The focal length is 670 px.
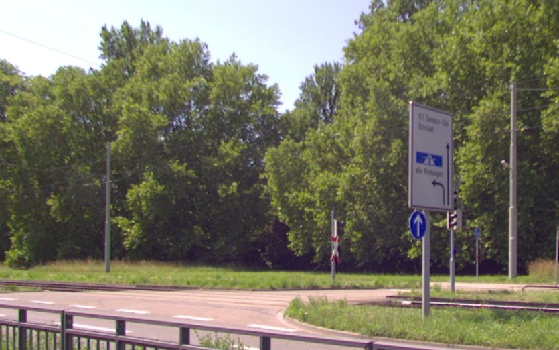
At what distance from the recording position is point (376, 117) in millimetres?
48823

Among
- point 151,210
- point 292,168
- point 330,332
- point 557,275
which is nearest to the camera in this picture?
point 330,332

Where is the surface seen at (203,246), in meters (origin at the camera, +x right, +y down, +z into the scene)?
(-7.33, 6.81, 65.27)

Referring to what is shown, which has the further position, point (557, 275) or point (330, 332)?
point (557, 275)

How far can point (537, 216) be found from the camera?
41.8m

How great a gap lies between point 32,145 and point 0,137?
3.20 meters

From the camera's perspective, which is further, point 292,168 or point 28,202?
point 28,202

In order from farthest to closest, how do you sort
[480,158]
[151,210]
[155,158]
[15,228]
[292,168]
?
[15,228], [155,158], [151,210], [292,168], [480,158]

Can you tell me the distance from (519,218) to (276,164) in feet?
69.8

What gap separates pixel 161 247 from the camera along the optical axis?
64.3m

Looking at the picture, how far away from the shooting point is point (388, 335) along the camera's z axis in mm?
12734

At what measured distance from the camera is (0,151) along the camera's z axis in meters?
69.3

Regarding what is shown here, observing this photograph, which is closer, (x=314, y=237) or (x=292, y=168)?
(x=292, y=168)

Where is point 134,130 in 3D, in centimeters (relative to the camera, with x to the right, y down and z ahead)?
(-1388, -408, 6652)

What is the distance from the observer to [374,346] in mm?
12183

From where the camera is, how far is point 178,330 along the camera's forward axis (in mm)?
14691

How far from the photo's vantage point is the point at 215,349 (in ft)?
37.0

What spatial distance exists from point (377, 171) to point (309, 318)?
32.8 metres

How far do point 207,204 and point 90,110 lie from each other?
16942 mm

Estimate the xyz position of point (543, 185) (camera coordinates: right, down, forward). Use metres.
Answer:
(17.09, 0.61, 42.33)

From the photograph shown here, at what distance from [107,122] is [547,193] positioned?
156 feet

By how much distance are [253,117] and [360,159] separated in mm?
26799

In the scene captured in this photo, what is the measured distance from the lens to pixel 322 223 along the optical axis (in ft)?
199
